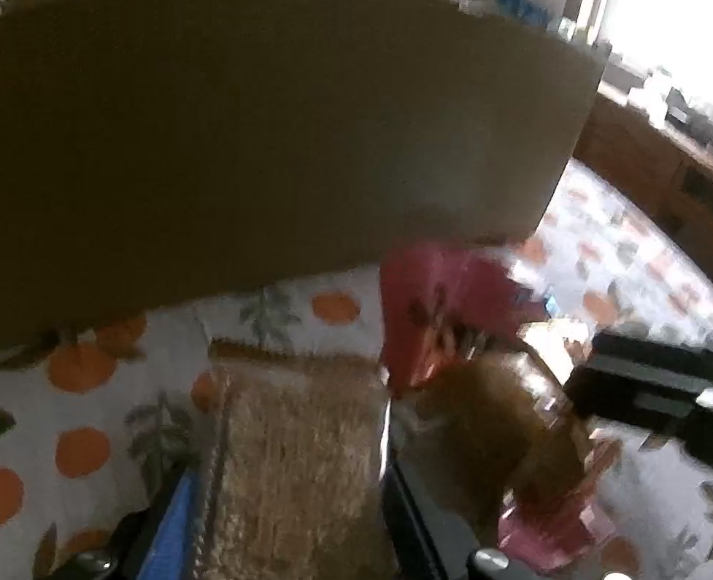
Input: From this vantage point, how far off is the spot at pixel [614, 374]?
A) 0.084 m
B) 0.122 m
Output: B
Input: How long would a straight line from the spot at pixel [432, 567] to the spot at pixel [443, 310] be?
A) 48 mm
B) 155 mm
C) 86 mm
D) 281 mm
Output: C
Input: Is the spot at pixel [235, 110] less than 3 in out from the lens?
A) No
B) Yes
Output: A
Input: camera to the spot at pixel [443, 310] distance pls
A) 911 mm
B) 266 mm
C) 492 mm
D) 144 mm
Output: D
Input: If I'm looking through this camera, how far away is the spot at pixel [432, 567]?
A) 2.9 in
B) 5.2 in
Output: A
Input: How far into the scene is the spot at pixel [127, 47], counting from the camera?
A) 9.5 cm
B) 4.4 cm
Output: A
